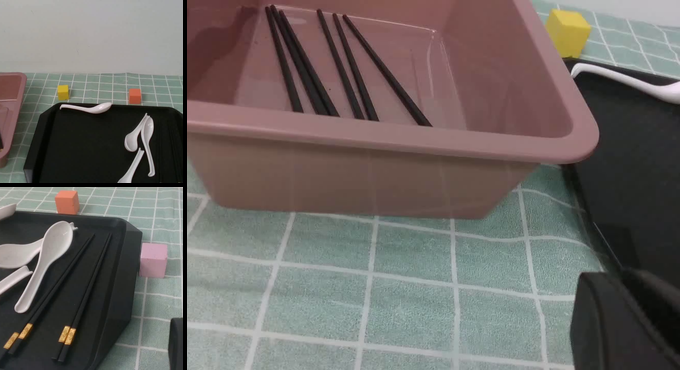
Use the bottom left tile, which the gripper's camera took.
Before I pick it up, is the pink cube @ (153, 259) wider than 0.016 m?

yes

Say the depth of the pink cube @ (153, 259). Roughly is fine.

around 0.32 m

